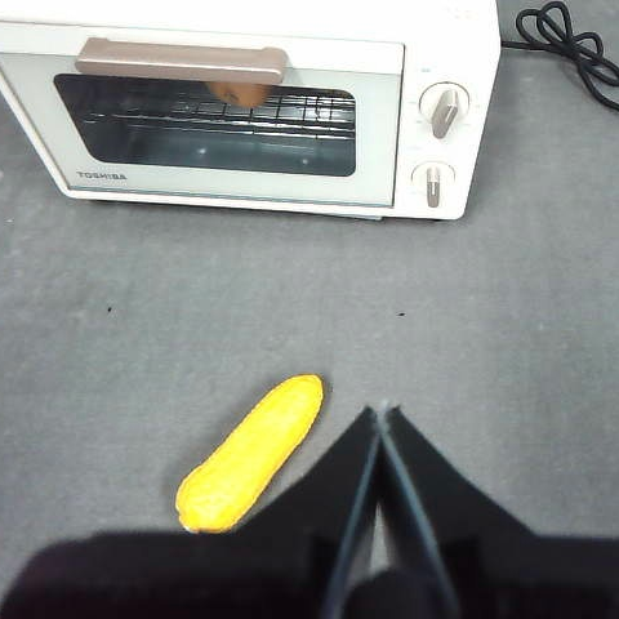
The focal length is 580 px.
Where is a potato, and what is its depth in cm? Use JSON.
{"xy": [234, 92], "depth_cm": 42.7}
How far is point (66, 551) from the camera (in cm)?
5.5
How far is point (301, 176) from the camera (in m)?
0.50
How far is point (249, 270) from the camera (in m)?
0.52
